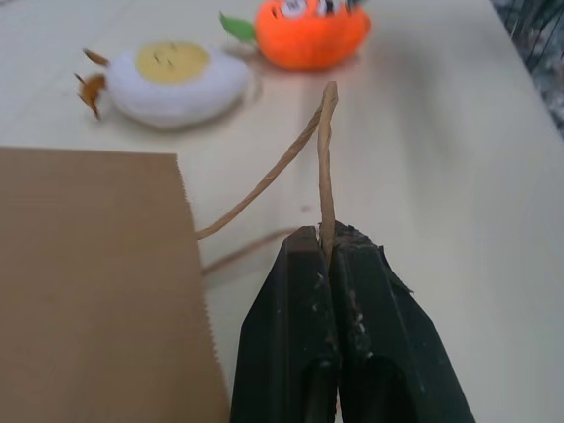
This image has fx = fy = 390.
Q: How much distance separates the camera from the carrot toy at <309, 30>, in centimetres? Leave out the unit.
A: 28.3
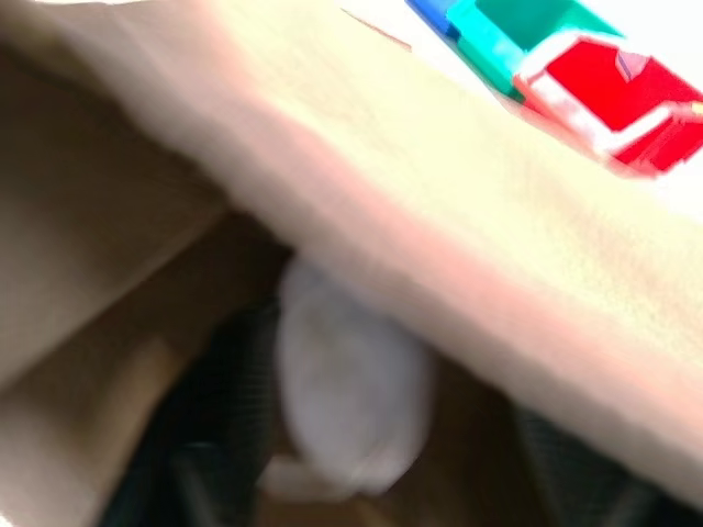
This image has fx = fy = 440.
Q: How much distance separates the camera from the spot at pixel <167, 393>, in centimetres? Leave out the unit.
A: 6.8
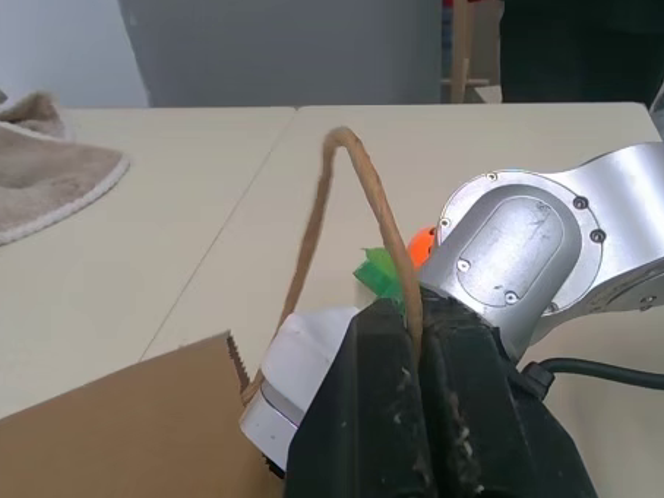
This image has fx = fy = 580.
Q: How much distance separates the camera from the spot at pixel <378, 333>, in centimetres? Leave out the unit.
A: 7.4
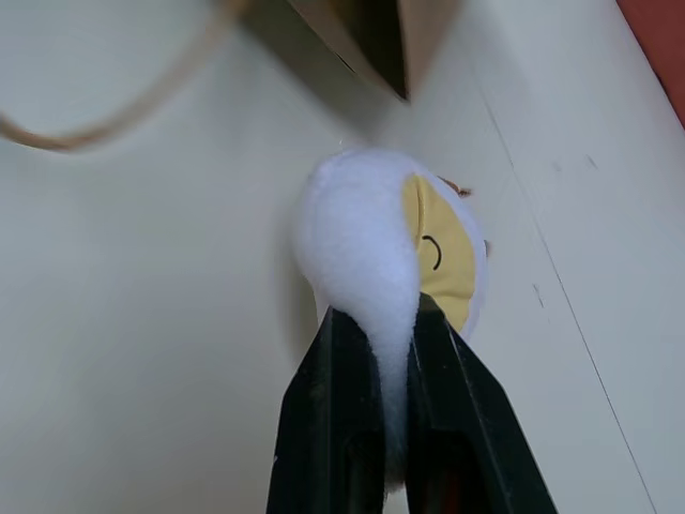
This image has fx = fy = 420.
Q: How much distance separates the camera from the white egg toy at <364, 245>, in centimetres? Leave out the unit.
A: 7.8
